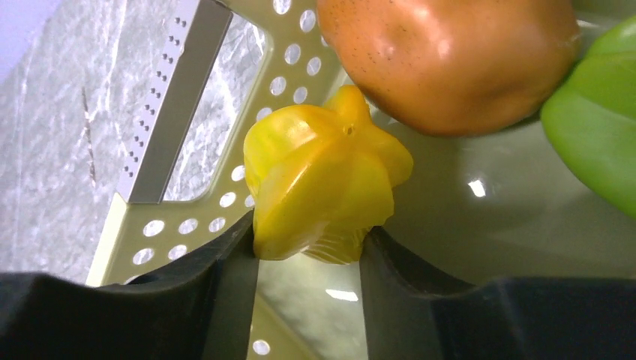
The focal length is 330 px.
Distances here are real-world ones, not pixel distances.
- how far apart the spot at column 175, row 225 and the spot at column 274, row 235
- 5.5 cm
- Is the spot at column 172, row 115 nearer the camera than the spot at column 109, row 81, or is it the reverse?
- The spot at column 172, row 115
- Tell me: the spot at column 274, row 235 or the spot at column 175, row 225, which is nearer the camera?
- The spot at column 274, row 235
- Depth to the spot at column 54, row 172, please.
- 35.5 cm
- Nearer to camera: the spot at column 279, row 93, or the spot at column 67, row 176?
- The spot at column 279, row 93
